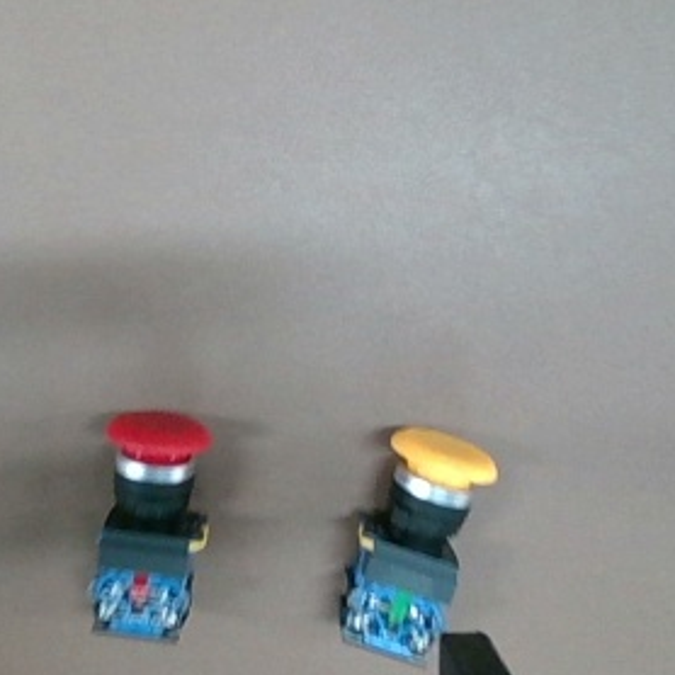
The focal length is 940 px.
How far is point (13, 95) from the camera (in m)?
0.347
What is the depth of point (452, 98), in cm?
34.0
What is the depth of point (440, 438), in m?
0.345
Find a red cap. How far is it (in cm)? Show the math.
Pixel: (151, 438)
Edges: (110, 438), (210, 438)
Apparent span = 210 - 110 = 100 px
True span ≈ 3.6 cm
Distance = focal length × true span / apparent span = 940 × 3.6 / 100 = 33.8 cm
